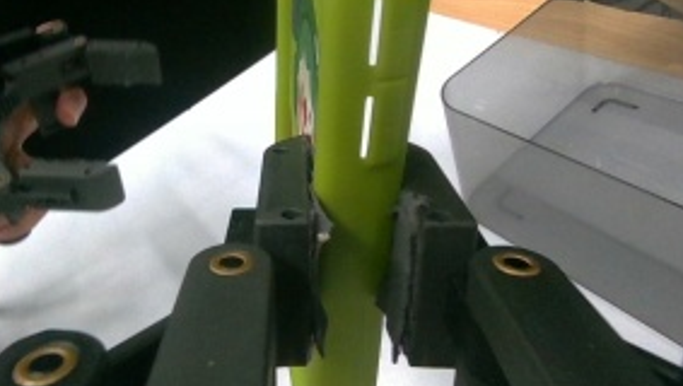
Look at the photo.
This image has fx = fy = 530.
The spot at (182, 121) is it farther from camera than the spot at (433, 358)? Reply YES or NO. YES
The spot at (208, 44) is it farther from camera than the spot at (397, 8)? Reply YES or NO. YES
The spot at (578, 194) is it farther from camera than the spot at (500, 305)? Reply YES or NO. YES
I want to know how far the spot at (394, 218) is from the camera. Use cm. 9
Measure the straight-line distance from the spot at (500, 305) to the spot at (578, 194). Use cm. 21
